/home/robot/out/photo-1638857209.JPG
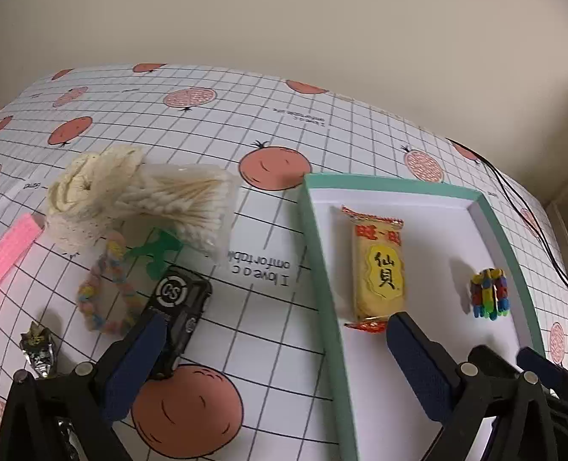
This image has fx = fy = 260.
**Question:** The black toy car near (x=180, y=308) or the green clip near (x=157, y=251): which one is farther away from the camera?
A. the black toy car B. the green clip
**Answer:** B

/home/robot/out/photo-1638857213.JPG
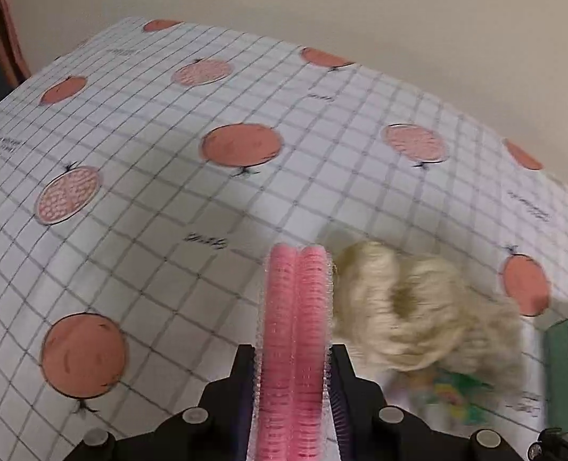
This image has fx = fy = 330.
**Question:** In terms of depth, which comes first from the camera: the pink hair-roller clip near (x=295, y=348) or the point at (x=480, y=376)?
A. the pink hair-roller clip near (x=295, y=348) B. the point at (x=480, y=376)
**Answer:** A

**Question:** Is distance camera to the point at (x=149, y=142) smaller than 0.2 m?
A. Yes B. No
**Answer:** B

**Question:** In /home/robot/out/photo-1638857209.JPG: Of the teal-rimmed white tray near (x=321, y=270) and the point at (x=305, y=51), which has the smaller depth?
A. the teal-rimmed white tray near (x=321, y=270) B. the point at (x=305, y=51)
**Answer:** A

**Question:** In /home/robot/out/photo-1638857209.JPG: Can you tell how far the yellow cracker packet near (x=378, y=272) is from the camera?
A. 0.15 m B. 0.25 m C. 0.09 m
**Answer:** A

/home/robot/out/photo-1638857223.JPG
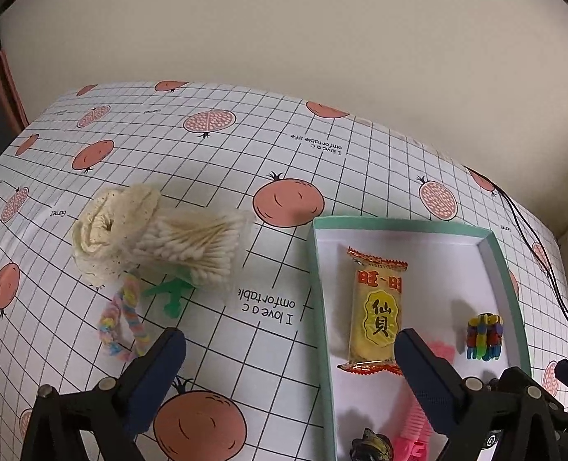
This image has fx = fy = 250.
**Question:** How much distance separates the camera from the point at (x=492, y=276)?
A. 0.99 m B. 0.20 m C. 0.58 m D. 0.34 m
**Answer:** B

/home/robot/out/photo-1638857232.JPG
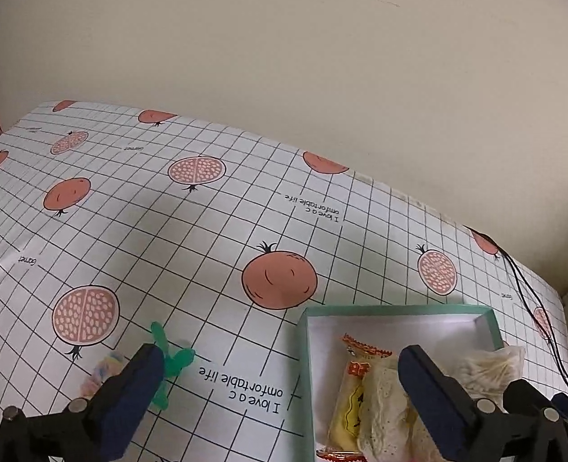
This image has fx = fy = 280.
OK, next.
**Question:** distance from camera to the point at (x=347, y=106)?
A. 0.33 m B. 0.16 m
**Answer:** A

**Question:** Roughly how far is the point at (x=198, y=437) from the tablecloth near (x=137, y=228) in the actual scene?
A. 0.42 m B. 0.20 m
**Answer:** B

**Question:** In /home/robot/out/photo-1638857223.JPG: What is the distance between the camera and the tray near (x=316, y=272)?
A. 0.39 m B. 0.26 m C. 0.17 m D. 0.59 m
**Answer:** C

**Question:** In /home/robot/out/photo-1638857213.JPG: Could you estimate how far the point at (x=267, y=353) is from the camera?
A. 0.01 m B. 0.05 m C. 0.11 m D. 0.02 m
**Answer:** C

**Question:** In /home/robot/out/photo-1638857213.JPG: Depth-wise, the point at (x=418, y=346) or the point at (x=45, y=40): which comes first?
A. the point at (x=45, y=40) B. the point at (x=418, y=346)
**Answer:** B

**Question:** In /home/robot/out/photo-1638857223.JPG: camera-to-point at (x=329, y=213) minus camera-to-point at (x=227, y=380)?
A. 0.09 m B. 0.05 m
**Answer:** A

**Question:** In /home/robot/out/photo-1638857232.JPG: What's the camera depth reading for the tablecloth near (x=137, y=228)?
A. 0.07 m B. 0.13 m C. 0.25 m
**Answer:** C

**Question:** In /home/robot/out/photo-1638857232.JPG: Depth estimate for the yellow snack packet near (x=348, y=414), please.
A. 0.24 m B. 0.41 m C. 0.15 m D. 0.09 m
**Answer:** C

